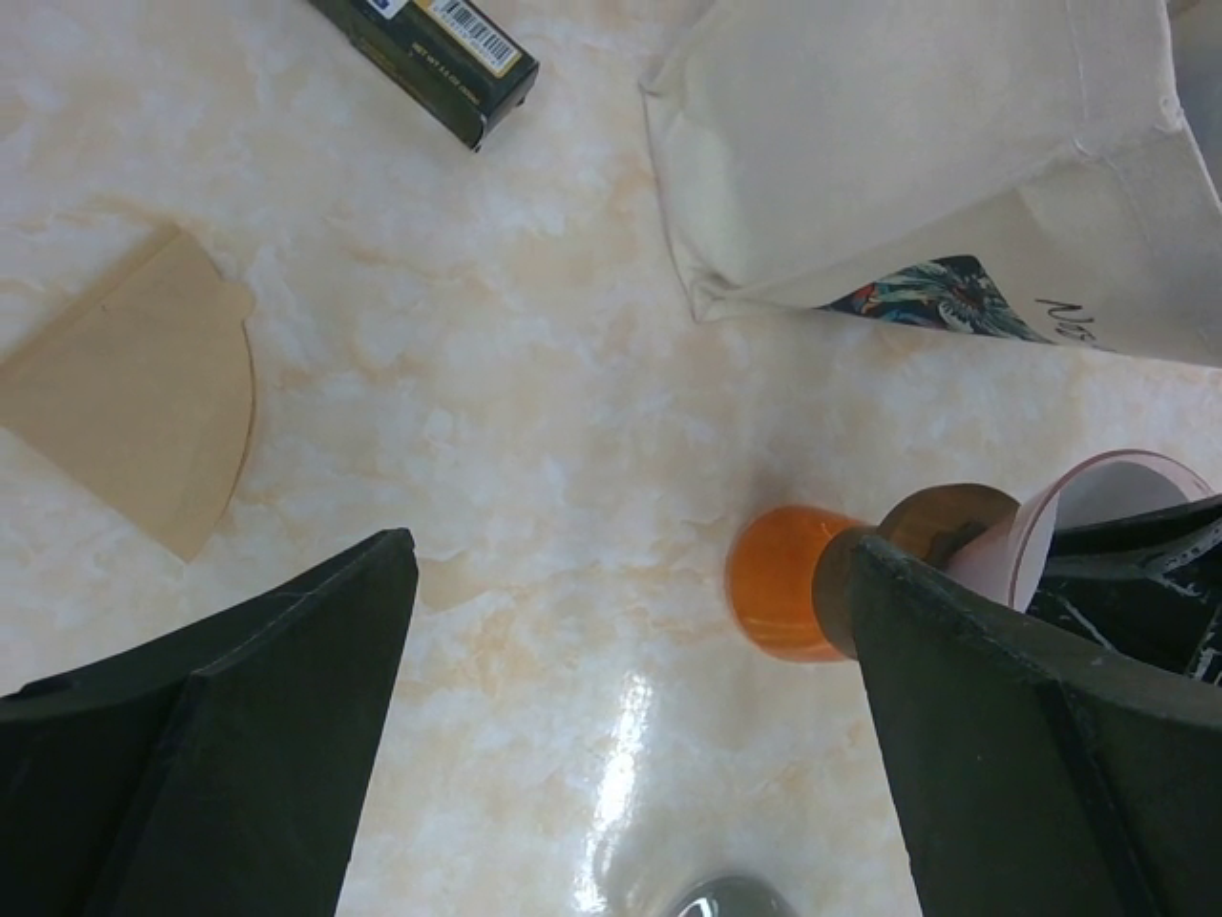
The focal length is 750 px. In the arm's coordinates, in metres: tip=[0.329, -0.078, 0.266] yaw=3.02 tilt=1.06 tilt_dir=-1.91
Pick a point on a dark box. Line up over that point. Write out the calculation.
Dark box: at (430, 58)
Spot straight below the gripper: (457, 564)
Gap right in the picture: about -0.029 m
Gap up in the picture: about 0.242 m
Picture right, in the arm's axes = (cos(yaw), sin(yaw)) = (cos(3.02), sin(3.02)) = (-0.993, 0.121)
Picture up, in the arm's axes = (-sin(yaw), cos(yaw)) = (-0.121, -0.993)
Move = gap right * picture right + gap up * picture up = -0.029 * (-0.993, 0.121) + 0.242 * (-0.121, -0.993) = (0.000, -0.244) m
Target = tip + move = (0.329, -0.078) + (0.000, -0.244) = (0.329, -0.322) m
Length of the move = sqrt(0.000^2 + (-0.244)^2) = 0.244 m
Lined up already (within 0.02 m)? 0.244 >= 0.02, so no
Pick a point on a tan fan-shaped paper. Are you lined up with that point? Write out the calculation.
Tan fan-shaped paper: at (134, 392)
Spot straight below the gripper: (457, 564)
Gap right in the picture: about -0.150 m
Gap up in the picture: about 0.077 m
Picture right, in the arm's axes = (cos(yaw), sin(yaw)) = (cos(3.02), sin(3.02)) = (-0.993, 0.121)
Picture up, in the arm's axes = (-sin(yaw), cos(yaw)) = (-0.121, -0.993)
Move = gap right * picture right + gap up * picture up = -0.150 * (-0.993, 0.121) + 0.077 * (-0.121, -0.993) = (0.140, -0.095) m
Target = tip + move = (0.329, -0.078) + (0.140, -0.095) = (0.469, -0.173) m
Length of the move = sqrt(0.140^2 + (-0.095)^2) = 0.169 m
Lined up (within 0.02 m)? 0.169 >= 0.02, so no
